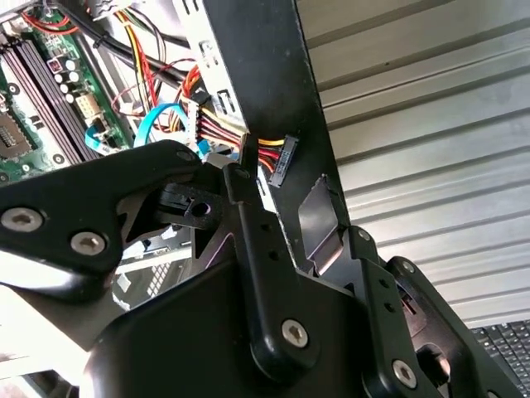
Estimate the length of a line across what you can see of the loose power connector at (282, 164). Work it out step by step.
Actual span ≈ 2.4 cm
Edges: (274, 185), (293, 137)
Span in the image = √((293 - 274)² + (185 - 137)²) = 52 px
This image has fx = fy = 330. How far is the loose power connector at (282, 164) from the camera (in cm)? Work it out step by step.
Distance from the camera = focal length × actual span / span in the image = 330 × 2.4 / 52 = 15.2 cm
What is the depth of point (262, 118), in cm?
15.1
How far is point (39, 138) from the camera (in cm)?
33.0
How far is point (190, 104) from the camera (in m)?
0.15
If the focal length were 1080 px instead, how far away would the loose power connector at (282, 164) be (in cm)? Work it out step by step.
Distance from the camera = focal length × actual span / span in the image = 1080 × 2.4 / 52 = 49.8 cm
